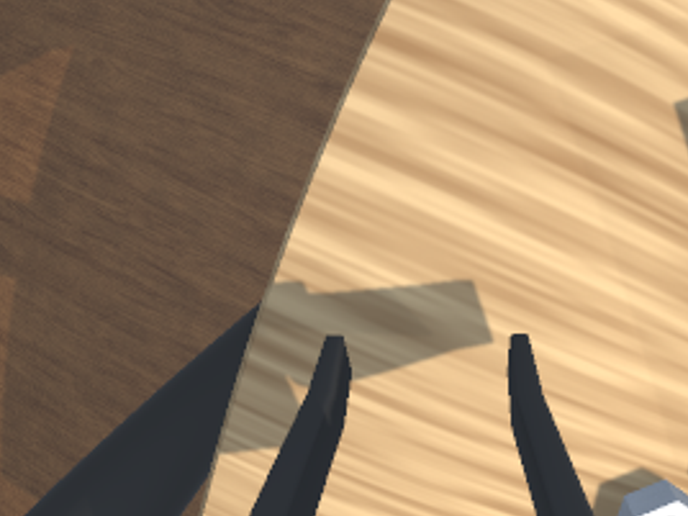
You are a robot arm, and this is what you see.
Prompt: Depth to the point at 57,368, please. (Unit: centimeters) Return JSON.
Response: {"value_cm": 112.1}

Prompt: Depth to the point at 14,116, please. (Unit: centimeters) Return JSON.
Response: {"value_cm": 103.4}

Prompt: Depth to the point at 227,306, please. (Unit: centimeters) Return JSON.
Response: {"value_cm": 101.0}

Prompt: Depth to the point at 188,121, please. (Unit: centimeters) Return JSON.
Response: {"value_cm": 96.0}

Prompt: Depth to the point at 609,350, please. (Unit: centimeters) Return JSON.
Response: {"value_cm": 15.5}

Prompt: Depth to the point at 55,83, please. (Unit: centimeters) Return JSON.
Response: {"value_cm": 100.1}

